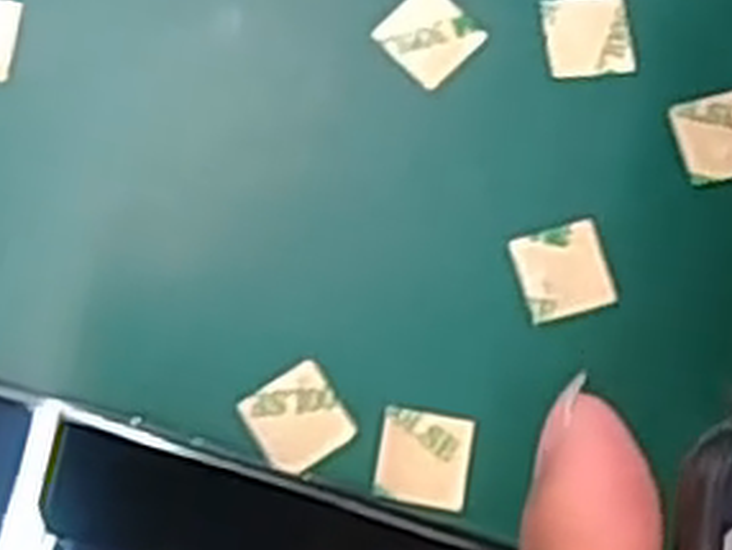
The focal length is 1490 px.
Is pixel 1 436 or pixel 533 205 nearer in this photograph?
pixel 1 436

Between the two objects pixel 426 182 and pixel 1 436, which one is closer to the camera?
pixel 1 436

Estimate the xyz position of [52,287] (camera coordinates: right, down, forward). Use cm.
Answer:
(-5.5, 0.2, 25.8)

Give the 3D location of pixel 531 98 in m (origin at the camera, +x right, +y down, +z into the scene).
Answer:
(0.030, -0.032, 0.274)

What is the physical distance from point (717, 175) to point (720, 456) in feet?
0.398

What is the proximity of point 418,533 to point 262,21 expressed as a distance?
95mm

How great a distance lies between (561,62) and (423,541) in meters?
0.090

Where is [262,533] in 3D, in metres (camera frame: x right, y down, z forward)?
(-0.017, 0.041, 0.241)

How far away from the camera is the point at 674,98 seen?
277 millimetres

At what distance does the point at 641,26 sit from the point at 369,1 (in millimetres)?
51

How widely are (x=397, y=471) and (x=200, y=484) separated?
0.037m

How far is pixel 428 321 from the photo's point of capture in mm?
266

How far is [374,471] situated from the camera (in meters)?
0.259

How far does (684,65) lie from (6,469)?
0.465 feet

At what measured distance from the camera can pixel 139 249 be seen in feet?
0.857

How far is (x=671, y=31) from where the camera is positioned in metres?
0.280

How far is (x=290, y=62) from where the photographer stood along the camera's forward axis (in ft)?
0.881

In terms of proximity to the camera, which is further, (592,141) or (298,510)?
(592,141)

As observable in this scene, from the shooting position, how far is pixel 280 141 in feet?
0.875

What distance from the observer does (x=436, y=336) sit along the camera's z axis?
0.265m

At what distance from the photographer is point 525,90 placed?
27.4 centimetres
